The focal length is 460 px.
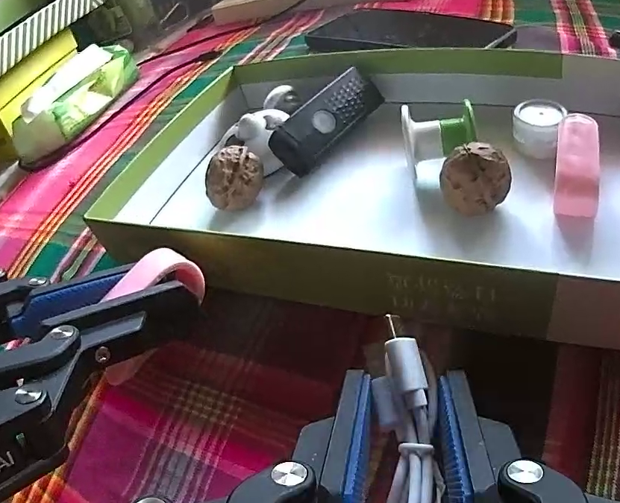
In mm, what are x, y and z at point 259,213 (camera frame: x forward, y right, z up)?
(220, -25, 18)

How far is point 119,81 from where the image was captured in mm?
427

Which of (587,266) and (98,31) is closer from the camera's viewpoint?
(587,266)

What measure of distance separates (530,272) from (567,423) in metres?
0.049

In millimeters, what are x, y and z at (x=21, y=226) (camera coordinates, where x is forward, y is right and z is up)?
(320, -237, 22)

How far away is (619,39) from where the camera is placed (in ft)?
0.832

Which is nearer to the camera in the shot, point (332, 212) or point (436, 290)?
point (436, 290)

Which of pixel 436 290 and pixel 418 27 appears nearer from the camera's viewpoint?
pixel 436 290

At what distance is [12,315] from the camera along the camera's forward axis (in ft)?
0.417

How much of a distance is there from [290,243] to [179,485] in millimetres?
92

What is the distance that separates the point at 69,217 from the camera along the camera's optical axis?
0.296 meters

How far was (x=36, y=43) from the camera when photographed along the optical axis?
0.413 m

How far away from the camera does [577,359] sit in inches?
4.93

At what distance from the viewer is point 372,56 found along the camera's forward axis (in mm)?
239

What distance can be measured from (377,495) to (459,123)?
0.148m

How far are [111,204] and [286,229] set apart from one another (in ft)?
0.301

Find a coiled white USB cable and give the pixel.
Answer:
(411, 471)

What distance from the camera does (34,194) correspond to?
1.154 feet
